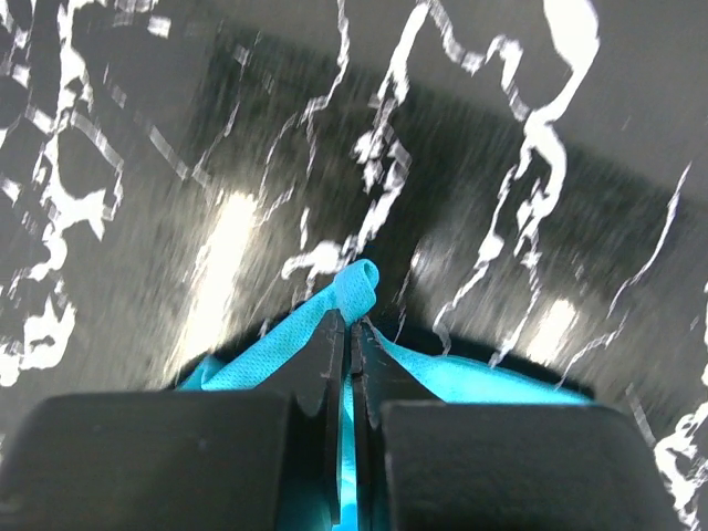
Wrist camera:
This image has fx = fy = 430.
**How far is the spot at [374, 218] from me, looking through this camera? Answer in a sentence.**
In camera coordinates, the spot at [374, 218] has a depth of 0.144 m.

**I'd like to know the distance between the spot at [135, 301] and the spot at [374, 218]. Answer in a sentence.**
From the spot at [135, 301] to the spot at [374, 218] it is 0.090 m.

**Checking: how far is the spot at [135, 301] from my camera right now? Answer in a sentence.**
Along the camera's viewing axis, the spot at [135, 301] is 0.152 m out.

